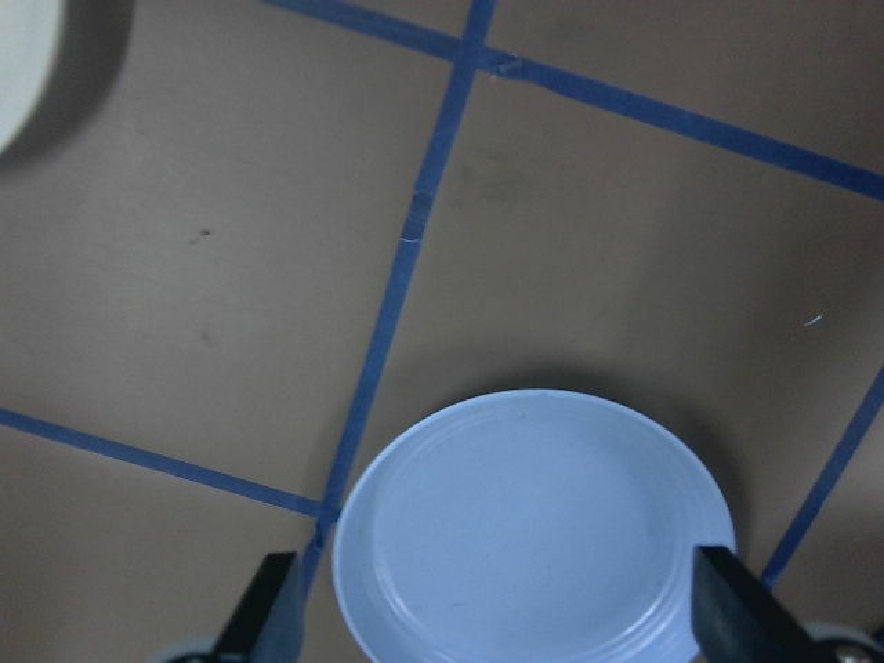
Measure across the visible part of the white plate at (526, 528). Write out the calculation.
Real size ≈ 19.7 cm
Edge pixels: (339, 526), (731, 526)
Apparent size = 731 - 339 = 392 px
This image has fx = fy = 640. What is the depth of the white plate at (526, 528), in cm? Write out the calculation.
Distance from the camera = focal length × real size / apparent size = 640 × 19.7 / 392 = 32.2 cm
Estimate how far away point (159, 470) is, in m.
0.34
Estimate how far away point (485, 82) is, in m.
0.27
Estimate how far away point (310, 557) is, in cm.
35.0
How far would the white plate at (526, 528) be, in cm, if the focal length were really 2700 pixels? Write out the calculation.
Distance from the camera = focal length × real size / apparent size = 2700 × 19.7 / 392 = 135.7 cm
